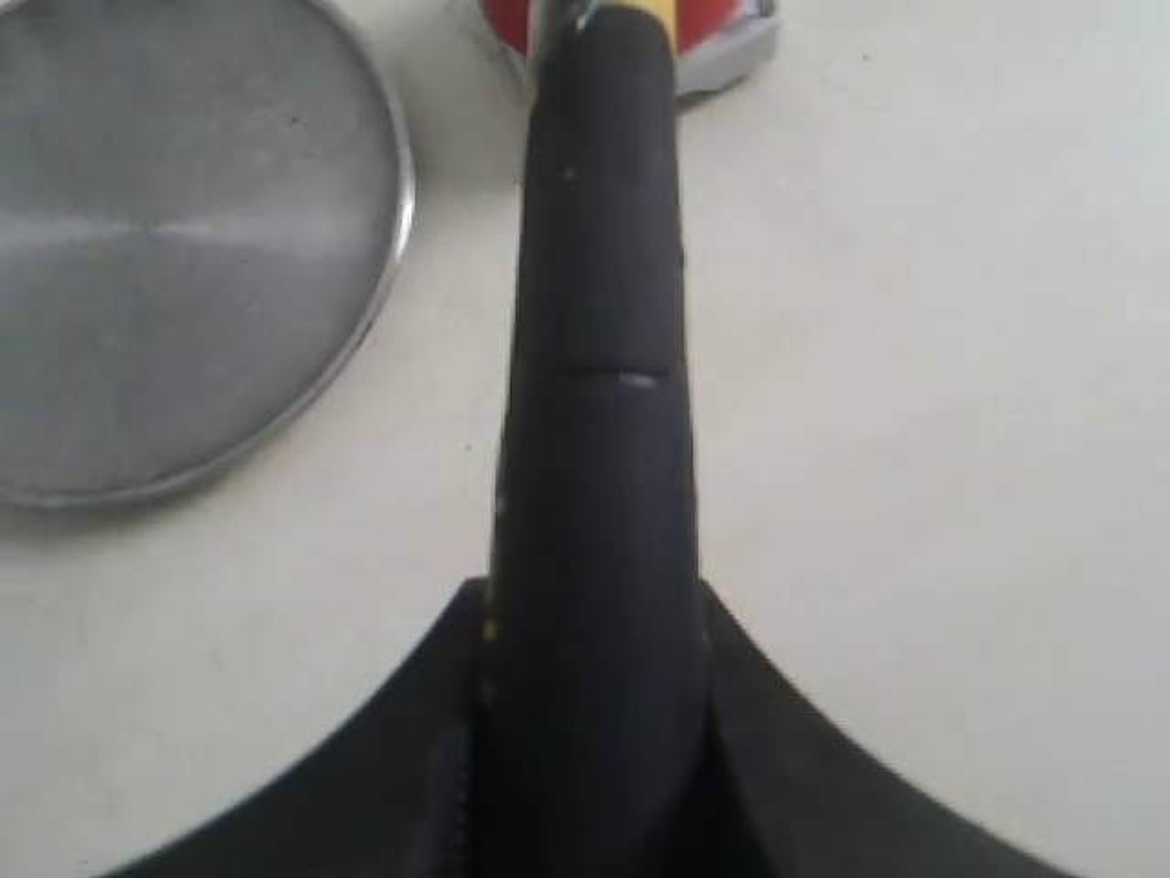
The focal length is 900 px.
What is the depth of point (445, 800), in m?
0.066
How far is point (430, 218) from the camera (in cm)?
31.7
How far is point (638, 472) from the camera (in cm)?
8.3
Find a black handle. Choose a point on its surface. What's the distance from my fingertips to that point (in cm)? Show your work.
Where the fingertips would meet: pixel (593, 638), depth ≈ 12.0 cm
Black handle: pixel (595, 685), depth ≈ 7.5 cm
Forward = object depth - fingertip depth = 7.5 - 12.0 = -4.5 cm
Right of the fingertips ≈ -0.1 cm
Down from the fingertips ≈ -0.8 cm
Straight-line distance = √(forward² + right² + down²) = √((-4.5)² + (-0.1)² + (-0.8)²) = 4.6 cm
